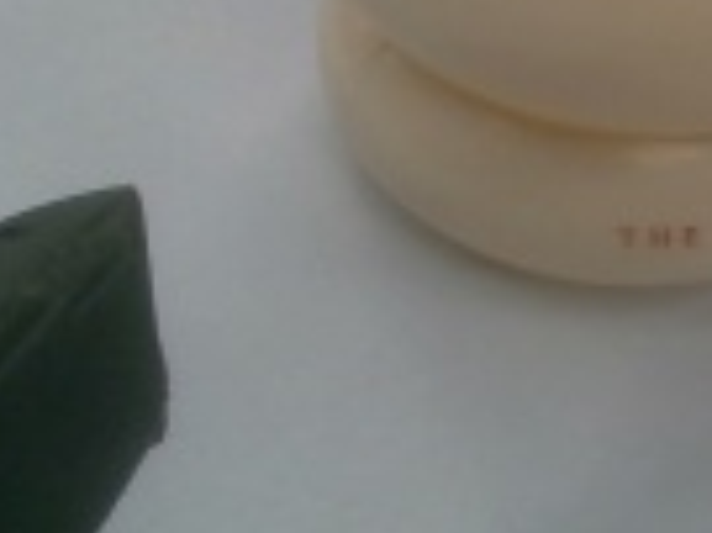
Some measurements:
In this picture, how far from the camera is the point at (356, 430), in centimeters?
Its depth is about 16.8 centimeters.
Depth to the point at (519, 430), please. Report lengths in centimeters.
It's 16.6 centimeters away.
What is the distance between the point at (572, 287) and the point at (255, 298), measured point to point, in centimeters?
My estimate is 5.0 centimeters.
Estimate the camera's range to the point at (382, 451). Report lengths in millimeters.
Its depth is about 166 millimeters.
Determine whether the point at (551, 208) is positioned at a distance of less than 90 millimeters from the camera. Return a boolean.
false
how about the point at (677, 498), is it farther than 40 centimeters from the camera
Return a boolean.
false
